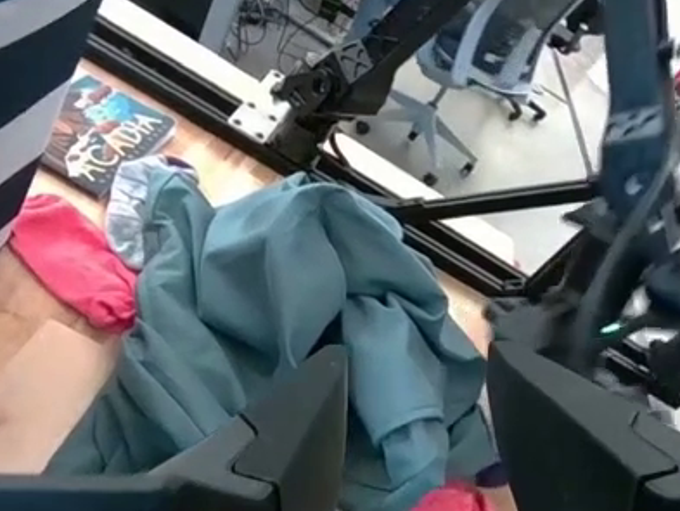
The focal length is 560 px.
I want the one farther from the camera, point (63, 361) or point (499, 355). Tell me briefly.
Point (63, 361) is deeper.

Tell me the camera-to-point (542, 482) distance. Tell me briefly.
Point (542, 482) sits about 3in away.

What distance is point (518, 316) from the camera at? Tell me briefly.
Maybe 19in.

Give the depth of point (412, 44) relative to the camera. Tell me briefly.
Somewhere near 22in.

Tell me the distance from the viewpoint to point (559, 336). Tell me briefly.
Somewhere near 18in.

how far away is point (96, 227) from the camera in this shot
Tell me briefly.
19in from the camera.

